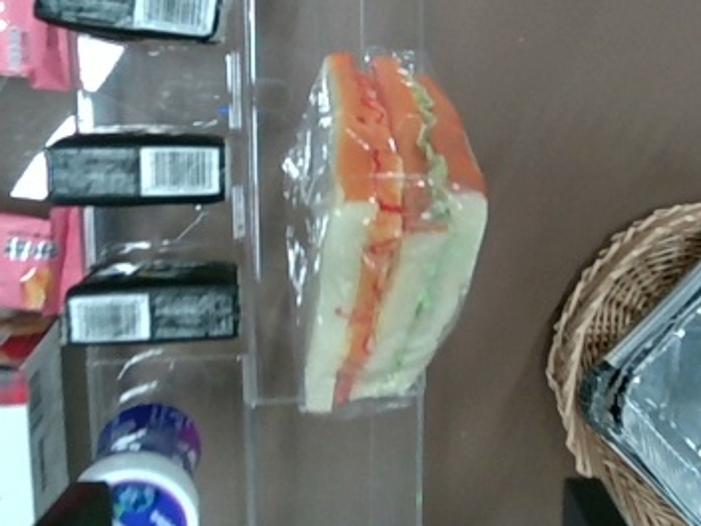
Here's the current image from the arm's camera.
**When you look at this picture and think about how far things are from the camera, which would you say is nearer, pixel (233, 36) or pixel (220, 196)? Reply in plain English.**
Between pixel (220, 196) and pixel (233, 36), the nearer to the camera turns out to be pixel (220, 196).

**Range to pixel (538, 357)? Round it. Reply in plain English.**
The distance from the camera to pixel (538, 357) is 52 cm.

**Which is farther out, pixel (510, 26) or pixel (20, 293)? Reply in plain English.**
Of the pair pixel (510, 26) and pixel (20, 293), the one farther out is pixel (510, 26).

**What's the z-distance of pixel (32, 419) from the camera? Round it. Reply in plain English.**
From the viewpoint of this photo, pixel (32, 419) is 38 cm away.

